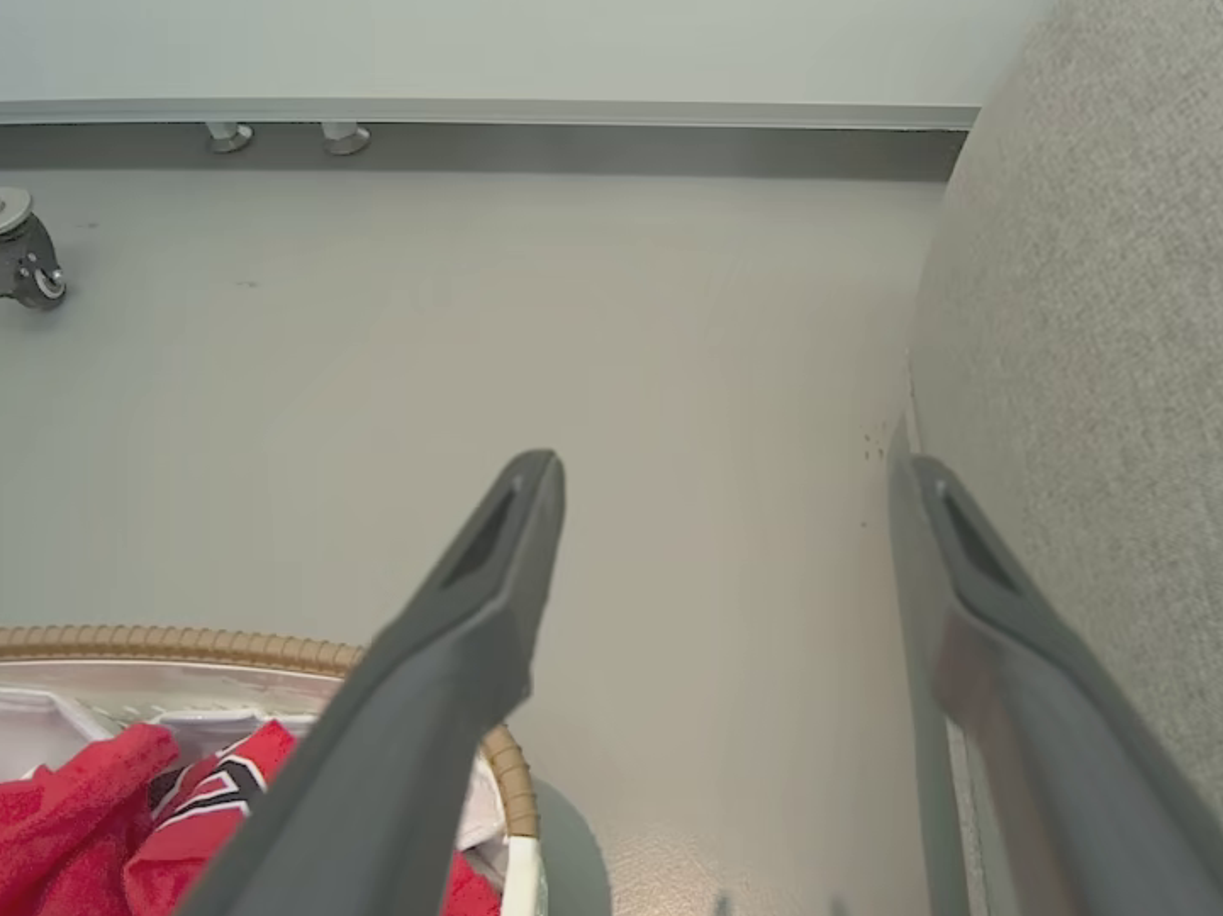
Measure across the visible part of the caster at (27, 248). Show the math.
True size ≈ 6.0 cm
Endpoints: (19, 302), (32, 215)
Size in pixels = √((32 - 19)² + (302 - 215)²) = 88 px
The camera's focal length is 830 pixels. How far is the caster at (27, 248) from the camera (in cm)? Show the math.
Distance from the camera = focal length · true size / size in pixels = 830 · 6.0 / 88 = 56.6 cm
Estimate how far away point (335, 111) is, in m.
0.587
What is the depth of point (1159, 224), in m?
0.191
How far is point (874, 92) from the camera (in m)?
0.561
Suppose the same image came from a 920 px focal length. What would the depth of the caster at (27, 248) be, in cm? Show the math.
Distance from the camera = focal length · true size / size in pixels = 920 · 6.0 / 88 = 62.7 cm
